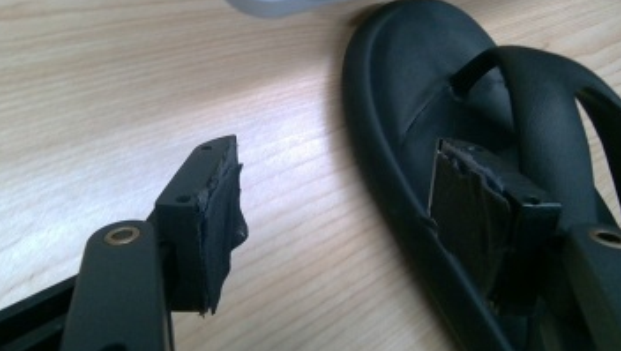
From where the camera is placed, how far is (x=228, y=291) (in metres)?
0.146

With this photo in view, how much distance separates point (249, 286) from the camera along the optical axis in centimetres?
14.9

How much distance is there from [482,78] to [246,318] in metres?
0.163

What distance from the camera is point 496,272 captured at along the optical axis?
78 millimetres

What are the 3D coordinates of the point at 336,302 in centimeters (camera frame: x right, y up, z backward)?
(1.0, -5.2, -15.9)

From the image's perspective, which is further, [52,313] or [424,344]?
[424,344]

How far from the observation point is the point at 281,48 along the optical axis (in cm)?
18.8

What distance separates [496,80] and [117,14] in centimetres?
18.9

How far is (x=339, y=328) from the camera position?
15.7 centimetres

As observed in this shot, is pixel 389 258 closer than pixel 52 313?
No

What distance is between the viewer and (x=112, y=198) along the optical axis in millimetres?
142

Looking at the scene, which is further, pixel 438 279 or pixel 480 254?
pixel 438 279

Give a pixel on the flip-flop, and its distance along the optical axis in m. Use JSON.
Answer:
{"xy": [417, 62], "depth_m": 0.192}

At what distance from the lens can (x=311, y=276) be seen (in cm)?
15.9

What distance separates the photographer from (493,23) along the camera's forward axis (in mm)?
251

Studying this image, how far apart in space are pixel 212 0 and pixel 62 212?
0.387 feet

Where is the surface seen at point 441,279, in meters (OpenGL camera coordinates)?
(0.053, -0.042, -0.157)
